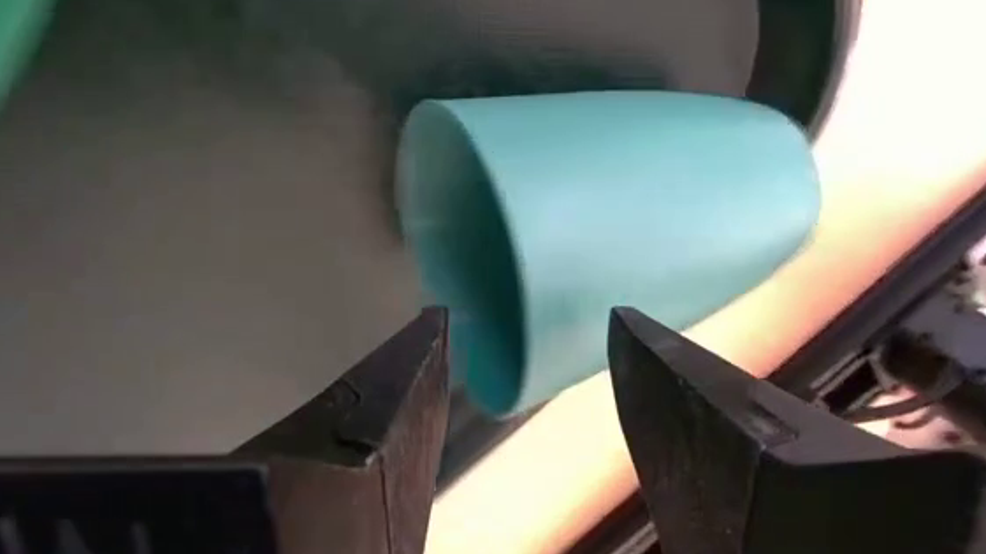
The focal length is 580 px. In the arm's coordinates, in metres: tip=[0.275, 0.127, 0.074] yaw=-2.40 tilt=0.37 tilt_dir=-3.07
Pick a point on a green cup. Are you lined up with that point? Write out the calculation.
Green cup: pixel (591, 201)
Spot straight below the gripper: (526, 308)
Error right in the image ≈ 0.018 m
Error up in the image ≈ 0.014 m
Image right, in the arm's axes = (cos(yaw), sin(yaw)) = (cos(-2.40), sin(-2.40)) = (-0.737, -0.675)
Image up, in the arm's axes = (-sin(yaw), cos(yaw)) = (0.675, -0.737)
Move = error right * image right + error up * image up = 0.018 * (-0.737, -0.675) + 0.014 * (0.675, -0.737) = (-0.004, -0.022) m
New position = tip + move = (0.275, 0.127) + (-0.004, -0.022) = (0.271, 0.105) m
Distance to move = sqrt((-0.004)^2 + (-0.022)^2) = 0.022 m
Lined up (within 0.02 m)? 0.022 >= 0.02, so no
